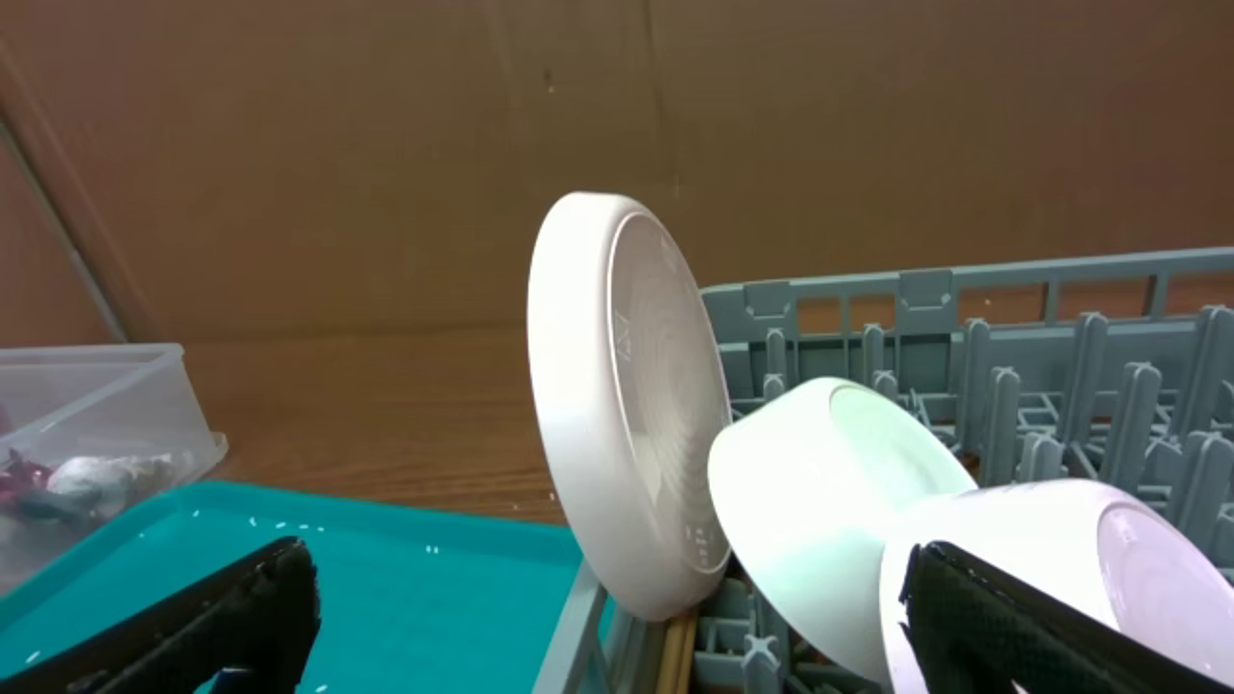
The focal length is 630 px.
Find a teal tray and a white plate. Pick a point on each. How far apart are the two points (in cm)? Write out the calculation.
Teal tray: at (444, 585), depth ≈ 35.4 cm
White plate: at (627, 376), depth ≈ 21.1 cm
Gap in the image plane ≈ 16.1 cm
Depth gap = 35.4 - 21.1 = 14.3 cm
Distance = √(gap in the image plane² + depth gap²) = √(16.1² + 14.3²) = 21.5 cm
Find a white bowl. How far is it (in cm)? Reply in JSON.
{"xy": [830, 459], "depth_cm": 21.0}
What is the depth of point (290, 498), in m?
0.44
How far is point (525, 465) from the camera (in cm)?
45.2
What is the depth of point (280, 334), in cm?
82.6
